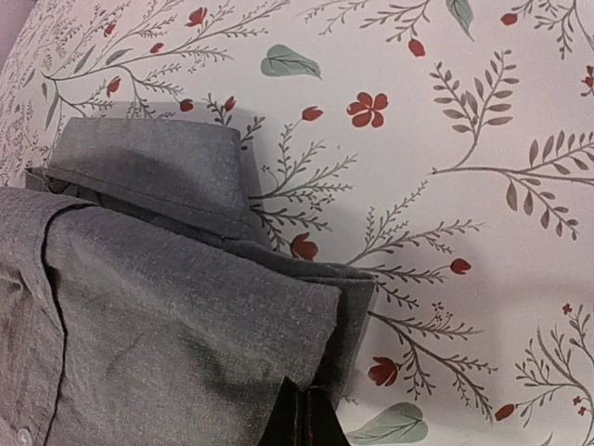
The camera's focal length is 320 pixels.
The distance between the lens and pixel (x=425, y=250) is 4.2 inches.
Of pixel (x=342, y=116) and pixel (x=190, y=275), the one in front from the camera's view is pixel (x=190, y=275).
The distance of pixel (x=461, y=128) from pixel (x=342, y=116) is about 1.9 inches.
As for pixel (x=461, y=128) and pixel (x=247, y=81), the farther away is pixel (x=247, y=81).
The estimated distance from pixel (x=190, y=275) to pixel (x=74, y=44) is 11.2 inches.
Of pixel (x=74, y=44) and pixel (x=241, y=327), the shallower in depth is pixel (x=241, y=327).
